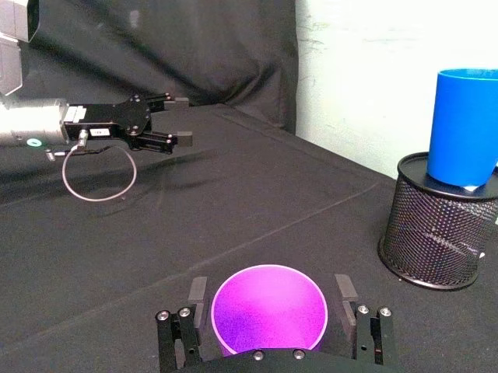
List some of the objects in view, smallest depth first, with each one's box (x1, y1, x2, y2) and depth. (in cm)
1. blue plastic cup: [427, 68, 498, 187]; 22.5 cm
2. black mesh basket: [379, 153, 498, 290]; 24.8 cm

